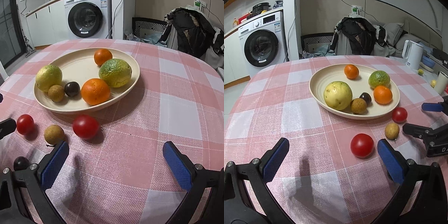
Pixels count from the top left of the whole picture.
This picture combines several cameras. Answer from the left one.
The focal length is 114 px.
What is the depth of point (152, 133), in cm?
14.3
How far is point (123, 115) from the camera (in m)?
0.161
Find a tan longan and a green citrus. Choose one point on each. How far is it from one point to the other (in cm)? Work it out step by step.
Tan longan: pixel (54, 134), depth ≈ 12.0 cm
Green citrus: pixel (115, 72), depth ≈ 15.8 cm
Gap across the image ≈ 11.1 cm
Depth gap = 15.8 - 12.0 = 3.8 cm
Straight-line distance = √(gap across the image² + depth gap²) = √(11.1² + 3.8²) = 11.7 cm
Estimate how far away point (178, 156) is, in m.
0.078
